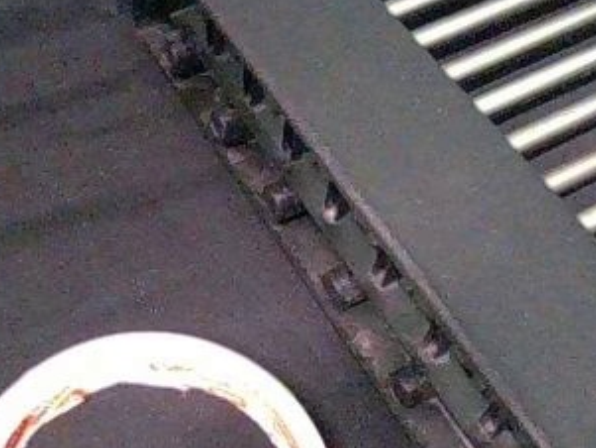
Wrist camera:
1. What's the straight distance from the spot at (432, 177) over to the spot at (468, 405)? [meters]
0.070m
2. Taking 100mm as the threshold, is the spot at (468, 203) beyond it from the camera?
Yes
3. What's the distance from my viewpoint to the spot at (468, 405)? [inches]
7.2in
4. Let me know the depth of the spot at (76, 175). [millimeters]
235mm
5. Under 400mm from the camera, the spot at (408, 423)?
Yes
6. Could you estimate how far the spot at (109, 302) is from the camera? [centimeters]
21.2cm
